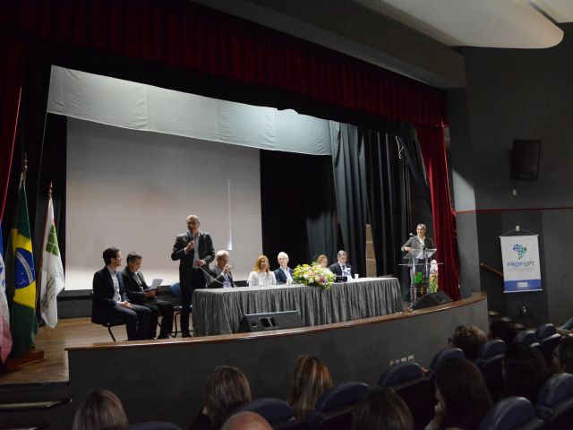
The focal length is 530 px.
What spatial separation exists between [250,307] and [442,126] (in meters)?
4.46

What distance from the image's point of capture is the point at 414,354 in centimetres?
504

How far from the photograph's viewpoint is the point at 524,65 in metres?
8.44

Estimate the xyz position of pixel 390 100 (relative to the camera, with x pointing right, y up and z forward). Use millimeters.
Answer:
(1414, 1548, 7250)

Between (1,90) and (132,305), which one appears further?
(132,305)

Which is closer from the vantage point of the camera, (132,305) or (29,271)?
(29,271)

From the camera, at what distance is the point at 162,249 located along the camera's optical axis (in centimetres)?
818

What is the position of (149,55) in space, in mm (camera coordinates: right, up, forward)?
(-1256, 1452, 4887)

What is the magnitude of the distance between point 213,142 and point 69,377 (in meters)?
5.91

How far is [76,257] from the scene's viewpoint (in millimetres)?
7418

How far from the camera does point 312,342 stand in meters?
4.18

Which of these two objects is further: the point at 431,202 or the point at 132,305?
the point at 431,202

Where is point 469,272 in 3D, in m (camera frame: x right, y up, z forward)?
(2.74, -0.87, 8.02)

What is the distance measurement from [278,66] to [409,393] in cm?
411

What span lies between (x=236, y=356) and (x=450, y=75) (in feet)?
18.2

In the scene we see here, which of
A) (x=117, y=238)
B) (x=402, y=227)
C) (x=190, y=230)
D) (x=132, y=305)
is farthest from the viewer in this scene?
(x=402, y=227)

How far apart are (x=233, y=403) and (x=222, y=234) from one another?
6.70m

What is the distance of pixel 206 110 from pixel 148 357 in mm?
4750

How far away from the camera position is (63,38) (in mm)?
4375

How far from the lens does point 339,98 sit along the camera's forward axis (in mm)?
6508

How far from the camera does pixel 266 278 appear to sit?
653 cm

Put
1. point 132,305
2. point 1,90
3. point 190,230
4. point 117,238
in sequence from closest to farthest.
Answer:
point 1,90
point 132,305
point 190,230
point 117,238

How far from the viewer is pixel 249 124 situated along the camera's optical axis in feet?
26.6
